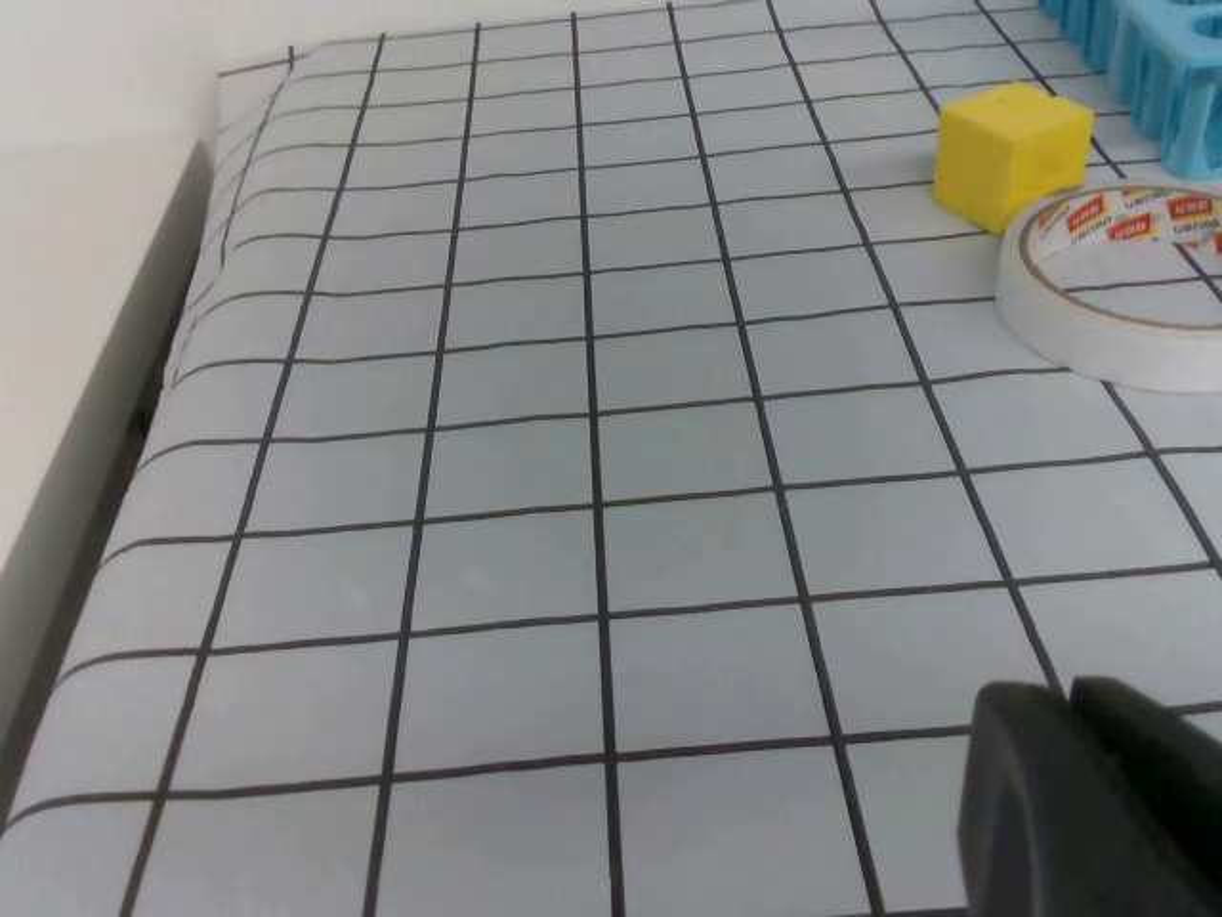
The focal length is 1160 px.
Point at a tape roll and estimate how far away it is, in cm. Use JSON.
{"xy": [1117, 268], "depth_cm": 38.8}
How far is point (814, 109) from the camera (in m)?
0.503
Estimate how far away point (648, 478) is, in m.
0.324
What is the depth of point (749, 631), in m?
0.278
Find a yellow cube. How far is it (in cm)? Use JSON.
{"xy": [1012, 151], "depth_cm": 38.5}
